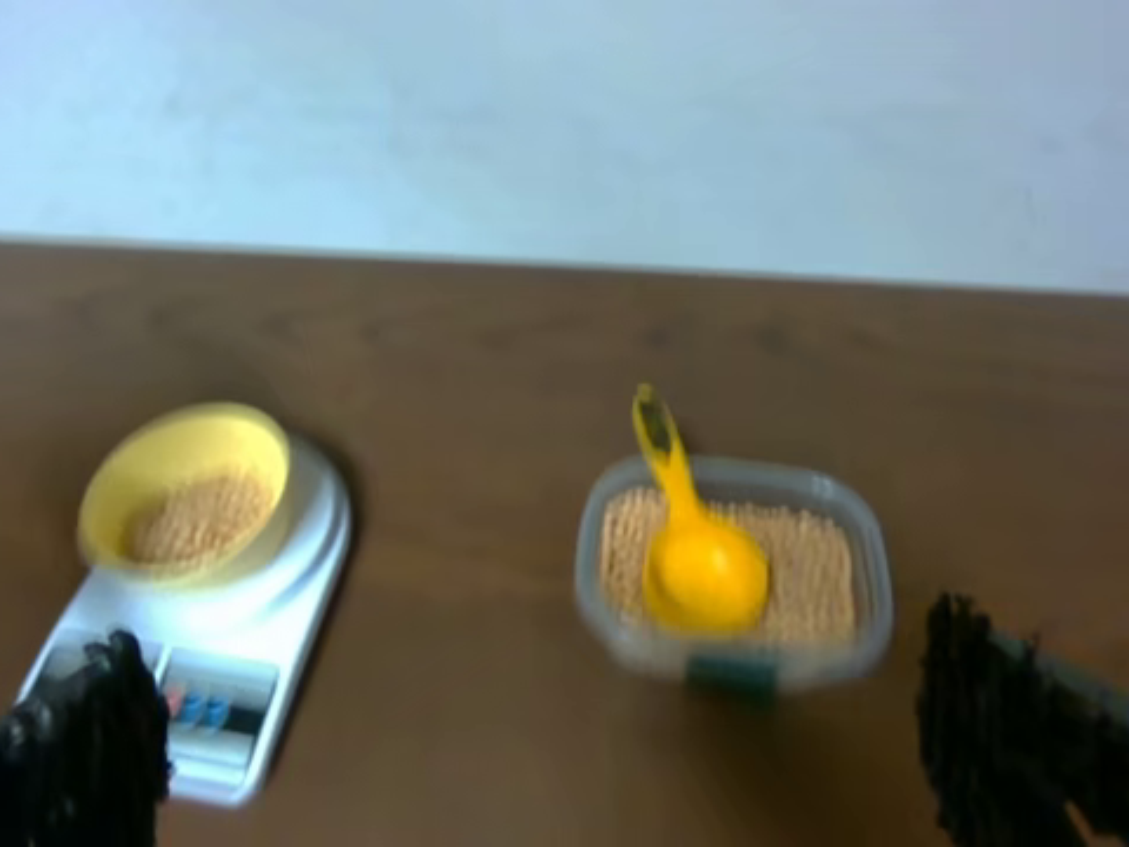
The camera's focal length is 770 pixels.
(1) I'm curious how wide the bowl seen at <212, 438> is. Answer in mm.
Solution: The bowl seen at <212, 438>: about 110 millimetres.
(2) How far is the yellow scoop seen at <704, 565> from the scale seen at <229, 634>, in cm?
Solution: Somewhere around 27.5 centimetres.
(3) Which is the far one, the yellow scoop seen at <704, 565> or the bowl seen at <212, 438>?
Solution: That would be the bowl.
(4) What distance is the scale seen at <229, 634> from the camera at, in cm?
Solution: 44.4 centimetres, roughly.
